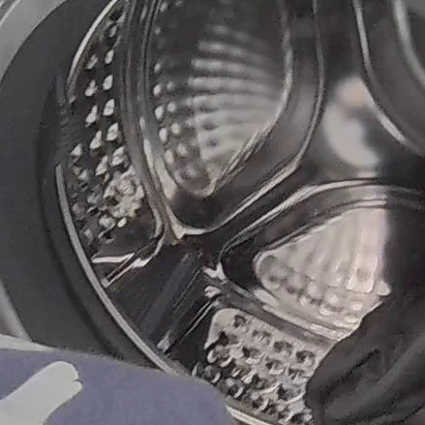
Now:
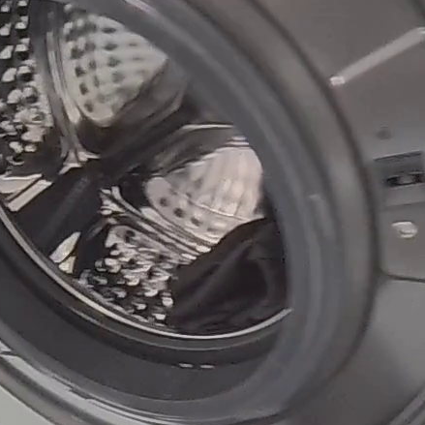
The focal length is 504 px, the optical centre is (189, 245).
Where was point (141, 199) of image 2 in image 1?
[250, 279]
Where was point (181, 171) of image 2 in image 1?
[292, 245]
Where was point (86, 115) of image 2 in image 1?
[182, 185]
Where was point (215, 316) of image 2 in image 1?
[390, 415]
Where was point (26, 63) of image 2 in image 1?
[116, 127]
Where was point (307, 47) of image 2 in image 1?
out of view
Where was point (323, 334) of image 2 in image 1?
out of view
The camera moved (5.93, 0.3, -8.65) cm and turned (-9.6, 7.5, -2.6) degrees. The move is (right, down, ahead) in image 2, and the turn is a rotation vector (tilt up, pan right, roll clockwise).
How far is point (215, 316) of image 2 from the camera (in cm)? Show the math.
In image 1: (390, 415)
Lens distortion: too large to triangulate
Depth by eye ≈ 41.4 cm
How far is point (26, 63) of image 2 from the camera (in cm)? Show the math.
In image 1: (116, 127)
Lens distortion: too large to triangulate
Depth by eye ≈ 56.7 cm
